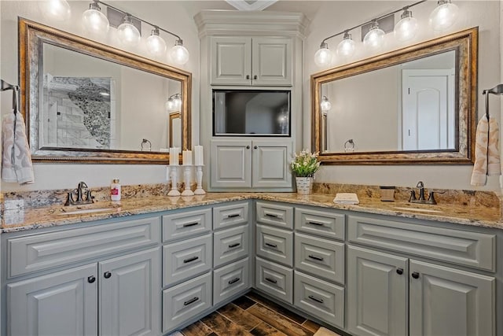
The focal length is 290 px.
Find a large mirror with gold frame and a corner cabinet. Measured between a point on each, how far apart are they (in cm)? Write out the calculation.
Large mirror with gold frame: pixel (97, 101), depth: about 182.8 cm
Corner cabinet: pixel (251, 60), depth: about 227.6 cm
Offset across the image: about 104.6 cm
Depth offset = 227.6 - 182.8 = 44.8 cm
Straight-line distance = sqrt(offset across the image^2 + depth offset^2) = sqrt(104.6^2 + 44.8^2) = 113.8 cm
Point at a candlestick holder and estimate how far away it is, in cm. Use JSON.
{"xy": [187, 180], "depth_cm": 211.8}
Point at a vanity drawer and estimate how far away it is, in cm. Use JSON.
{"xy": [78, 245], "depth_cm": 132.3}
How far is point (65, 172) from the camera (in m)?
1.692
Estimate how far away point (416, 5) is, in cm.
183.8
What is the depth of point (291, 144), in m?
2.308
